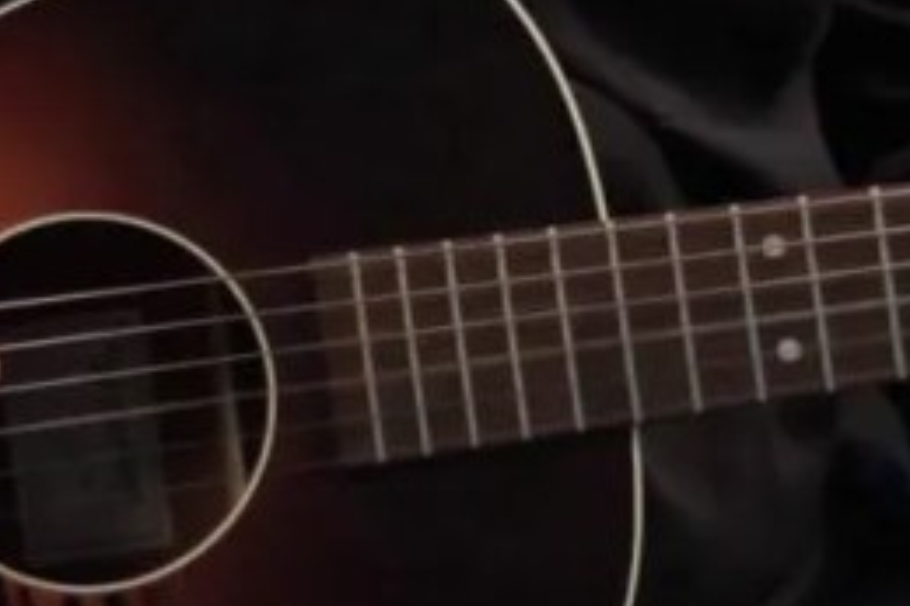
- What's the camera depth reading for the sound hole?
- 1.21 metres
